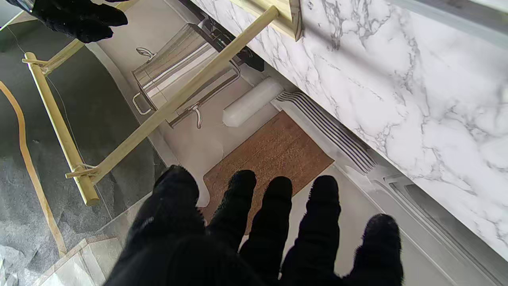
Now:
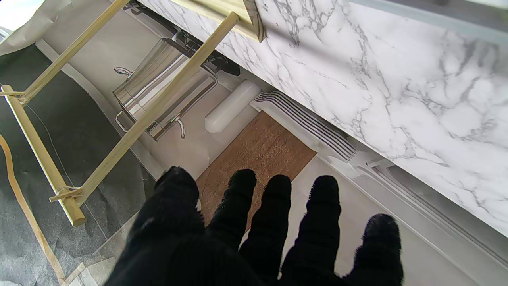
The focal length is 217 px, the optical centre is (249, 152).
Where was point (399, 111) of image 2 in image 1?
[435, 131]
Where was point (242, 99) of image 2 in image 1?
[263, 96]
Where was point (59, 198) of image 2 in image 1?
[75, 175]
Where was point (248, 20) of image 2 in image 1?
[288, 17]
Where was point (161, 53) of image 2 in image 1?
[185, 39]
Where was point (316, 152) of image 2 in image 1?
[333, 160]
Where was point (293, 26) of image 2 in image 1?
[336, 29]
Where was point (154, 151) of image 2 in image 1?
[169, 137]
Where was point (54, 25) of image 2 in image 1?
out of view
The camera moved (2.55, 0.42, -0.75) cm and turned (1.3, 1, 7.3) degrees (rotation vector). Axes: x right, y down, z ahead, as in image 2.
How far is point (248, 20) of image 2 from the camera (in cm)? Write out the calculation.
Match in image 1: (288, 17)
Lens distortion: small
Without the rotation = (288, 17) rotated by (-1.3, -1, -7.3) degrees = (267, 20)
Shift in x = 267 - 248 = 19 px
Pixels from centre = 267 - 249 = 18 px
Depth = (focal length * move right - pixels from centre * move ahead) / shift = (217 * 2.55 - 18 * (-0.75)) / 19 = (553.35 - (-13.5)) / 19 = 566.85 / 19 = 29.8 cm
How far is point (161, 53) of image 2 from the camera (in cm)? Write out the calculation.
Match in image 1: (185, 39)
Lens distortion: small
Without the rotation = (185, 39) rotated by (-1.3, -1, -7.3) degrees = (168, 54)
Shift in x = 168 - 161 = 7 px, too small to triangulate
Depth ~ 66.2 cm
